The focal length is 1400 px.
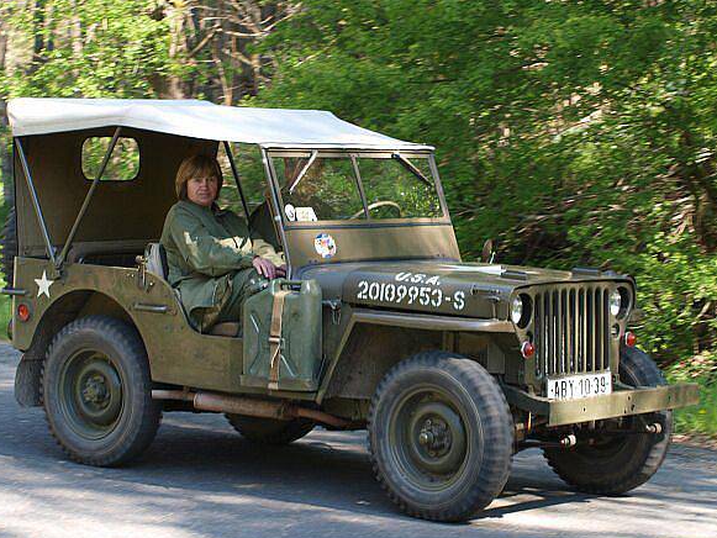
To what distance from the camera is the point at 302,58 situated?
12605 mm

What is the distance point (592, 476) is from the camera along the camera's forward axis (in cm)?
756

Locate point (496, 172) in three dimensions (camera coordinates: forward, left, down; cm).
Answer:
(1186, -117, -82)

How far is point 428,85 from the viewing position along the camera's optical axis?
11.7 m

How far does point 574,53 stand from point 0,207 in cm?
2134

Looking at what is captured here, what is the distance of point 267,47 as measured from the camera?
1293 centimetres

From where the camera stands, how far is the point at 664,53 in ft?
34.8

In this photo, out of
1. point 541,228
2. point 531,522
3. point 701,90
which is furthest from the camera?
point 541,228

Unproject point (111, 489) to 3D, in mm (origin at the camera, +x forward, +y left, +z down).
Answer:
(7450, 1312, 1171)

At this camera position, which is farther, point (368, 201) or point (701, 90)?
point (701, 90)

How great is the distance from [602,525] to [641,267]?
4.50 m

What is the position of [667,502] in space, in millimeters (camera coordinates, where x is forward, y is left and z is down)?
(7392, -1638, 1242)

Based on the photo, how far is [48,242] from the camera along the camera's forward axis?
8499 mm

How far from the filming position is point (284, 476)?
26.1ft

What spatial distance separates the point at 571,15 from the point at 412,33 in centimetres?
157

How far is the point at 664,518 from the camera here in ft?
23.0

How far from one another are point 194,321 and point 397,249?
126 centimetres

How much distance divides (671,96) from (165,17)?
26.8 ft

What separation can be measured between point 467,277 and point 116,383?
2240 millimetres

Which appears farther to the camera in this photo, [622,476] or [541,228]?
[541,228]

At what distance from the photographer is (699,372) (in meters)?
11.4

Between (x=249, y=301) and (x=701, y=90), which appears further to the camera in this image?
(x=701, y=90)

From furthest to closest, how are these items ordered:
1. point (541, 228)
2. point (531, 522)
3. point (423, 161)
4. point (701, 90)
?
point (541, 228) → point (701, 90) → point (423, 161) → point (531, 522)
